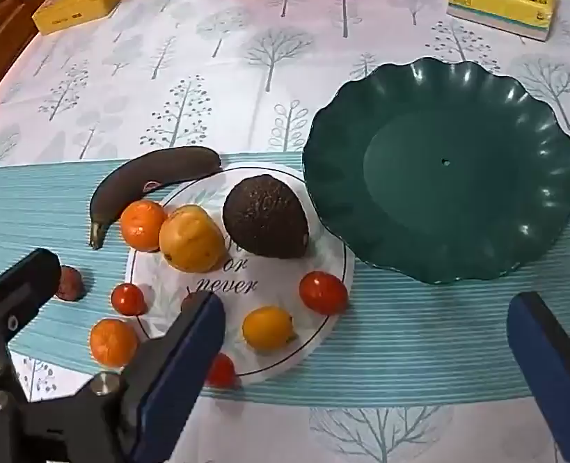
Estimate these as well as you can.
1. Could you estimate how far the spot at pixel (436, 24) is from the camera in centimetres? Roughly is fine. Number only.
46
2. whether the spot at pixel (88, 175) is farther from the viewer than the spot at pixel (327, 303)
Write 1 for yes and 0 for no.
1
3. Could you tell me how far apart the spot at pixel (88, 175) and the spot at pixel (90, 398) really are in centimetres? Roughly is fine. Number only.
41
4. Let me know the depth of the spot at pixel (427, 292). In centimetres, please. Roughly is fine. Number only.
30
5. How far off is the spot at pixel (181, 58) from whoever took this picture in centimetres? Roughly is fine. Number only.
52
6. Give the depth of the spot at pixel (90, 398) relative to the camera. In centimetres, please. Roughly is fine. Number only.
8
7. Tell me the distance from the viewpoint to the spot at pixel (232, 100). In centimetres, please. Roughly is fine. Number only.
45
